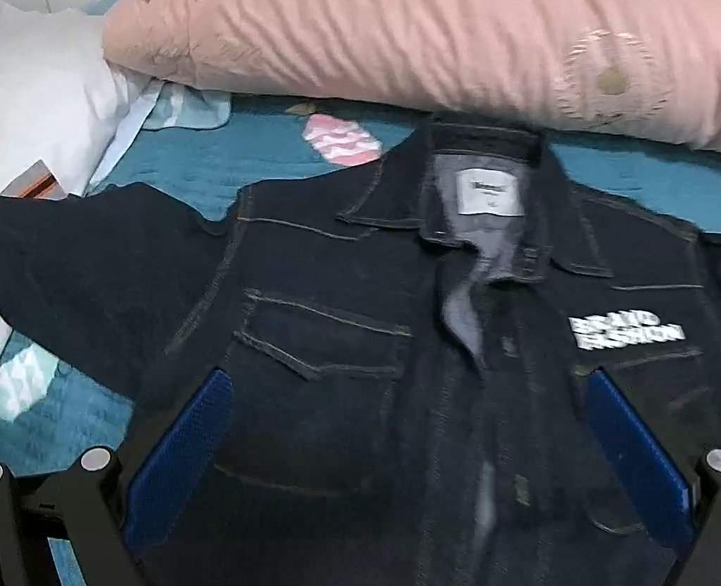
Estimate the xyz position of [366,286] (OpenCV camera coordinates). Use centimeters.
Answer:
(0.5, -0.5, 32.9)

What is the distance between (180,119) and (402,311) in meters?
0.383

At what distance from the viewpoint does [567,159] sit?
428mm

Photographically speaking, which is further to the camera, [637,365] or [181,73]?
[181,73]

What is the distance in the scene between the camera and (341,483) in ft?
0.833

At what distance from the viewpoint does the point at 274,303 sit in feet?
1.042

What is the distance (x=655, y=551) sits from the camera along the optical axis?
20.0 cm

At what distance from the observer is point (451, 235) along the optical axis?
340 millimetres

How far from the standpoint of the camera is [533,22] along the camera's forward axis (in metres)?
0.334

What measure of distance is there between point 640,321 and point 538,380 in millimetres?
109

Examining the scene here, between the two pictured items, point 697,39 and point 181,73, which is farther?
point 181,73

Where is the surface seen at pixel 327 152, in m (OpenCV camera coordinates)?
(-0.037, -0.147, 0.443)

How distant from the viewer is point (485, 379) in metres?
0.287

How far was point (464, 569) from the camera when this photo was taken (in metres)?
0.218

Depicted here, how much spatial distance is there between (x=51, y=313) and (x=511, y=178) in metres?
0.444

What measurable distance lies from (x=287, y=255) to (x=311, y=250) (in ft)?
0.067

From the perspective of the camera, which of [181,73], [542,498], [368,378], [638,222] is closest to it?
[542,498]

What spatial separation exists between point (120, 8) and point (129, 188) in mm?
247

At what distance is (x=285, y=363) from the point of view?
0.293 metres

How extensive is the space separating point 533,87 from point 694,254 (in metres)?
0.236

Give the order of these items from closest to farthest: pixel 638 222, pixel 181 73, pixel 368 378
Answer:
pixel 368 378 → pixel 638 222 → pixel 181 73

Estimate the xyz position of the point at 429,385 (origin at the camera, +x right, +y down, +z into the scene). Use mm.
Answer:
(46, 64, 289)

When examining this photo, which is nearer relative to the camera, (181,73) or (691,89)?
(691,89)
